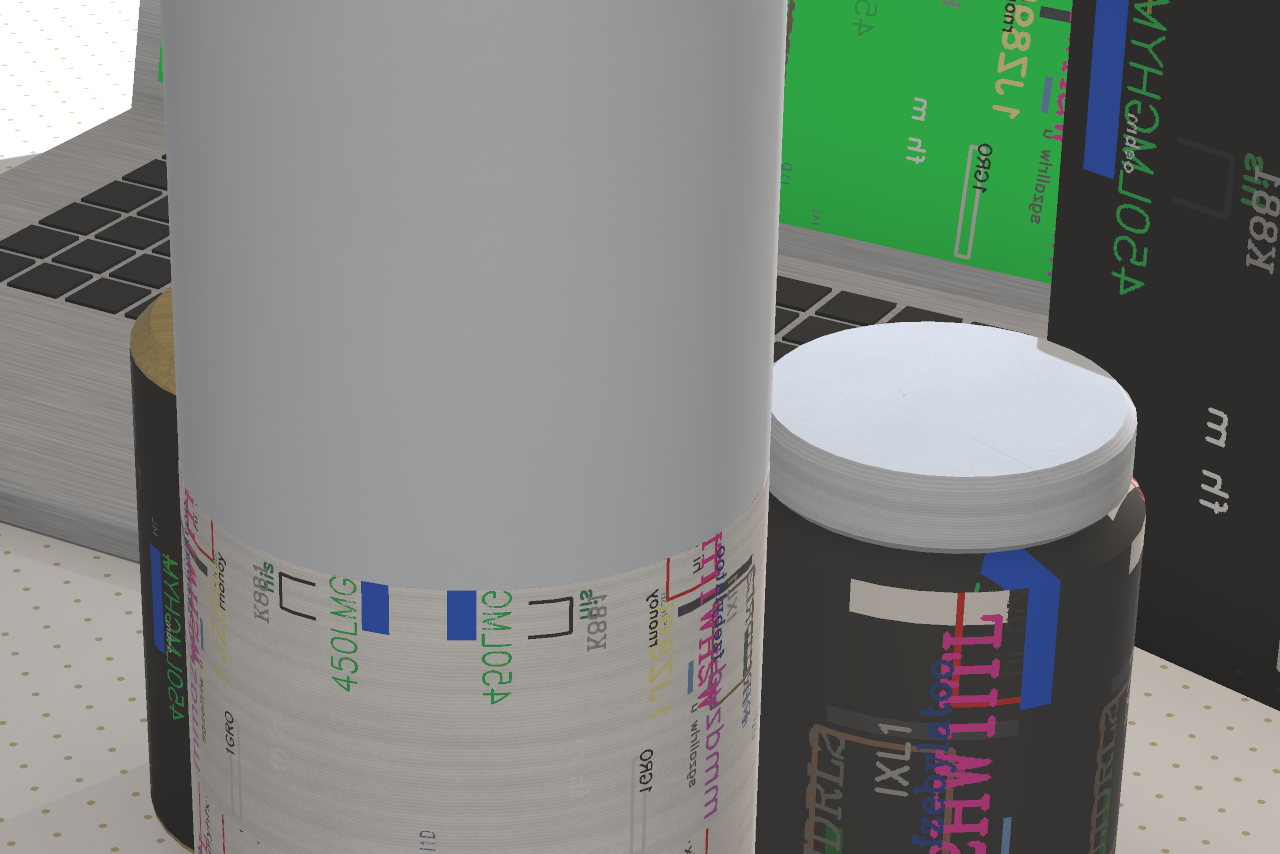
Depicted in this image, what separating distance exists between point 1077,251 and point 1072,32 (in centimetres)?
4.9

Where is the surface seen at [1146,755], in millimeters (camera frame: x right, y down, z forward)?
(108, 70, 758)

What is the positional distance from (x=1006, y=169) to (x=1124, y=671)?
30.1 centimetres

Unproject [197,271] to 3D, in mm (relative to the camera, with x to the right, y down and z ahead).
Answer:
(-62, -22, 497)

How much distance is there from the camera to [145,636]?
70.6 centimetres

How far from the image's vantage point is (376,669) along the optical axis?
1.646 ft

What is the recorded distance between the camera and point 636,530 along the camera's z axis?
19.62 inches

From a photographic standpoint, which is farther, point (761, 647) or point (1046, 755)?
point (1046, 755)

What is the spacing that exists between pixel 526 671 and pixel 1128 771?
281mm

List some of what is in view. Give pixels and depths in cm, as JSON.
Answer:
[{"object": "jar", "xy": [946, 596], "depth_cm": 62.0}]

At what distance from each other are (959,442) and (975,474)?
0.041 feet

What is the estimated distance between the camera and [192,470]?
51.5 centimetres

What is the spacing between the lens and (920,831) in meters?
0.642

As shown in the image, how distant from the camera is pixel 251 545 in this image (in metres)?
0.505

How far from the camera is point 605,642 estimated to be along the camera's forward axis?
0.503 meters

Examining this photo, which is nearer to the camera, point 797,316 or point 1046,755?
point 1046,755

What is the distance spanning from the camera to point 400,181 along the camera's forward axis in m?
0.469

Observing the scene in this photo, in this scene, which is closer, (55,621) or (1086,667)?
(1086,667)
